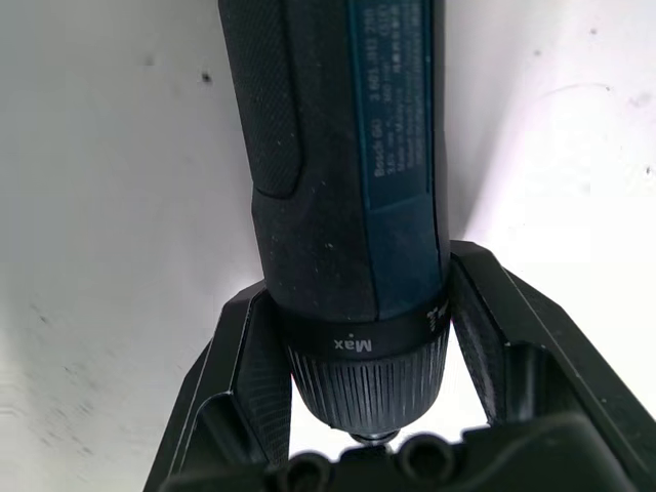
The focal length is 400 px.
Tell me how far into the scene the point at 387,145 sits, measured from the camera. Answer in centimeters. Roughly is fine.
6 centimeters or so.
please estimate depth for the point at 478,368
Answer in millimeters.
75 millimeters from the camera.
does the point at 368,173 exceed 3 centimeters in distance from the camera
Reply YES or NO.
YES
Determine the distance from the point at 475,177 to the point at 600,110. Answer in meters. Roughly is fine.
Roughly 0.03 meters in a straight line.
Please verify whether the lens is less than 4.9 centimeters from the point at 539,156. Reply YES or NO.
NO
